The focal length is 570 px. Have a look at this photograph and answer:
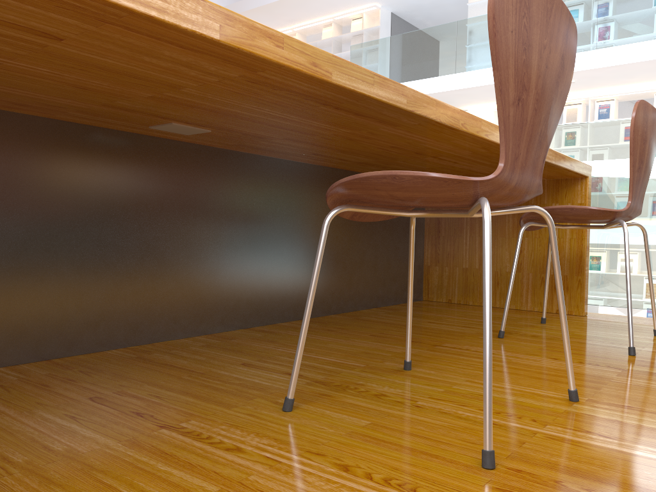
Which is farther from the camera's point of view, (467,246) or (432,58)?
(432,58)

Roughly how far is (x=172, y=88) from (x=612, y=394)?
1.02 m

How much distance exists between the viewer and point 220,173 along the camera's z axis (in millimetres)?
1704

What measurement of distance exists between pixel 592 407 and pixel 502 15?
0.71 metres

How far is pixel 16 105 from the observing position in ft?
3.85

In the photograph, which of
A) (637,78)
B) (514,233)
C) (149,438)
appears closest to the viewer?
(149,438)

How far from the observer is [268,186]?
187 centimetres

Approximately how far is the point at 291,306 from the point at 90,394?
3.22 ft

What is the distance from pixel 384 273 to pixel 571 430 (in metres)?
1.55

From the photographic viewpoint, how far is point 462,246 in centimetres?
259

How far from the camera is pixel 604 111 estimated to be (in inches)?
304

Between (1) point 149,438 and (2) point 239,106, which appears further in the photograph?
(2) point 239,106

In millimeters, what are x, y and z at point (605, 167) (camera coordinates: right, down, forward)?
(1145, -324, 2347)

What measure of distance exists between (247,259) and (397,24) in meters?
9.66

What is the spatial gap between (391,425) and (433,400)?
0.17 m

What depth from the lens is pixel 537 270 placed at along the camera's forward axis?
7.82 ft

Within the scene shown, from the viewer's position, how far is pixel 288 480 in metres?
0.70

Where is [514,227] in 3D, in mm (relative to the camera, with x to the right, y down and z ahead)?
(801, -81, 2445)

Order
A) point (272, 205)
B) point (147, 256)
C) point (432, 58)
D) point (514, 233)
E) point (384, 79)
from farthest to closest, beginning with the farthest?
point (432, 58) → point (514, 233) → point (272, 205) → point (147, 256) → point (384, 79)

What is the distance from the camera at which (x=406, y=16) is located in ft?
34.3

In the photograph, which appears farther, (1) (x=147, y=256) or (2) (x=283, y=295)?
(2) (x=283, y=295)

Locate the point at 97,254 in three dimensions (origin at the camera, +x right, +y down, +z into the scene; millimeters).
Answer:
(-570, 20, 1402)

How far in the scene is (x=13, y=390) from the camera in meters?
1.06
